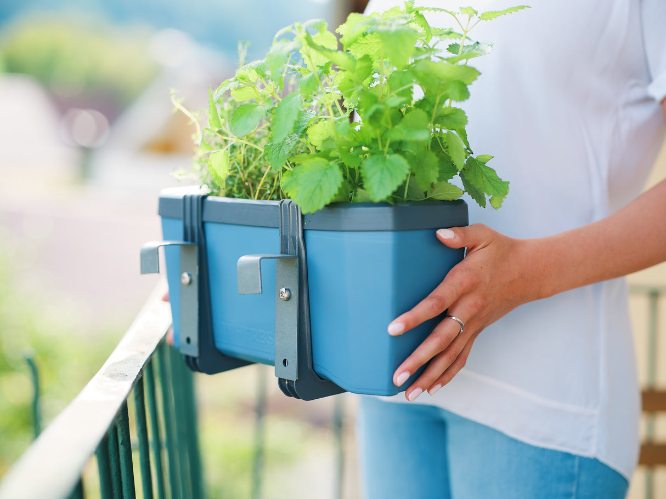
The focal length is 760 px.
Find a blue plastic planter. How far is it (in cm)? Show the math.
Location: (338, 280)
Endpoints: (168, 267), (432, 288)
Size in pixels = sqrt((432 - 168)^2 + (288 - 267)^2) = 265 px
Actual size: about 24.5 cm
Depth = focal length * actual size / size in pixels = 760 * 24.5 / 265 = 70.3 cm
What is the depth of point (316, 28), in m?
0.682
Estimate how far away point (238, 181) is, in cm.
83.9
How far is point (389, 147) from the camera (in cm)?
67.5
